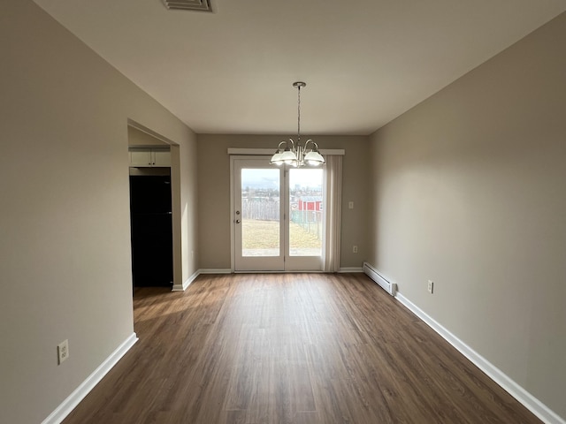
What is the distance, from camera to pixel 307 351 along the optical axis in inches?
97.3

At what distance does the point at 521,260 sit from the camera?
1923mm

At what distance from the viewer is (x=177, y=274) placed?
13.2 feet

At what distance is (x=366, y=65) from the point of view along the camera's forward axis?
228 cm

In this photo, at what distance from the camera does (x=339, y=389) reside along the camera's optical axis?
199 centimetres

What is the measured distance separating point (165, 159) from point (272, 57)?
263 cm

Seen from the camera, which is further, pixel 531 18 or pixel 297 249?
pixel 297 249

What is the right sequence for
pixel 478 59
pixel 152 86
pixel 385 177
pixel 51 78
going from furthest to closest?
pixel 385 177, pixel 152 86, pixel 478 59, pixel 51 78

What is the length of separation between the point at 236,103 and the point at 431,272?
2.82 metres

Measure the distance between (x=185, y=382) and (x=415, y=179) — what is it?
3102 mm

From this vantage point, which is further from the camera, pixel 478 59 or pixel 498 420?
pixel 478 59

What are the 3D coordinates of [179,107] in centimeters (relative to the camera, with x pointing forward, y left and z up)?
(333, 122, 124)

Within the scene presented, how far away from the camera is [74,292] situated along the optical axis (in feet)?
6.13

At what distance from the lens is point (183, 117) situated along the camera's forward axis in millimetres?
3760

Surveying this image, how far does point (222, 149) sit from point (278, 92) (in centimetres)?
217

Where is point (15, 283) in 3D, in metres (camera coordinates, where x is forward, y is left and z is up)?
(1.44, 1.37, -0.36)

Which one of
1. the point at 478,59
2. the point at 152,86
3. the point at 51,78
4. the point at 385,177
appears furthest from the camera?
the point at 385,177

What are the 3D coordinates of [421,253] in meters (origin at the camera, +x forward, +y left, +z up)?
(3.20, -1.57, -0.48)

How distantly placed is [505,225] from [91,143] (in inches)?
120

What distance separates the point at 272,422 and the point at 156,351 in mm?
1321

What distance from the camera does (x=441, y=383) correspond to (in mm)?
2059

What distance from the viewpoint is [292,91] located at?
2.82 m

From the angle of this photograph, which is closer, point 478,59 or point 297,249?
point 478,59
